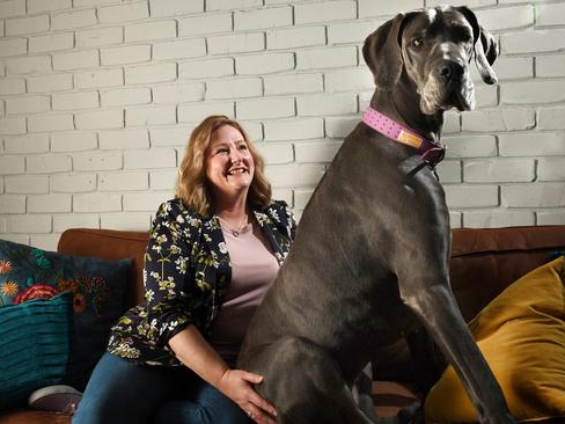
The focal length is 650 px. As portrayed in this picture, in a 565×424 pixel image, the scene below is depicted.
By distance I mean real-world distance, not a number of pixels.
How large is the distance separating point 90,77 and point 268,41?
30.7 inches

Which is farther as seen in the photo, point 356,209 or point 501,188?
point 501,188

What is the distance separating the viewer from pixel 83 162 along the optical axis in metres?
2.73

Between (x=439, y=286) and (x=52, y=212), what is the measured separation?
2074mm

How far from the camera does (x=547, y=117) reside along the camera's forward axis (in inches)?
85.5

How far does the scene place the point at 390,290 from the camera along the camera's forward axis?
127 centimetres

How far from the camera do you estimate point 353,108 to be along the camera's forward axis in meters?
2.35

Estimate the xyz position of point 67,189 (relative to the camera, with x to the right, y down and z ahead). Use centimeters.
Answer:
(-90, -10, 276)

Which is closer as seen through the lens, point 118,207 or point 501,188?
point 501,188

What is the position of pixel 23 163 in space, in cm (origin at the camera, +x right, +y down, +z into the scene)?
(-112, -21, 283)

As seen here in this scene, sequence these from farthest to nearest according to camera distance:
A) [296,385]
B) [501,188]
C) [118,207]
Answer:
[118,207], [501,188], [296,385]

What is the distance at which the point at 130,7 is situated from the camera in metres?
2.62

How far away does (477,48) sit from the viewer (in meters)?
1.26

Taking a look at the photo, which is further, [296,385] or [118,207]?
[118,207]

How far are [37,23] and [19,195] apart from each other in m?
0.73

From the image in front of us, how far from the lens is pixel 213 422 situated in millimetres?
1603

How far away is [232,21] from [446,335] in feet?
5.65

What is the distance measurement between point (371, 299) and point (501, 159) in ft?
3.83

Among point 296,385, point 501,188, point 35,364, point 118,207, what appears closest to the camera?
point 296,385

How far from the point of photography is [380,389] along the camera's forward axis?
1.80 m

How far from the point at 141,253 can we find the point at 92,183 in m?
0.59

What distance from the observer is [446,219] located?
1224 millimetres

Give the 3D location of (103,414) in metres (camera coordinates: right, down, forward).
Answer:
(-0.43, 0.49, 1.59)
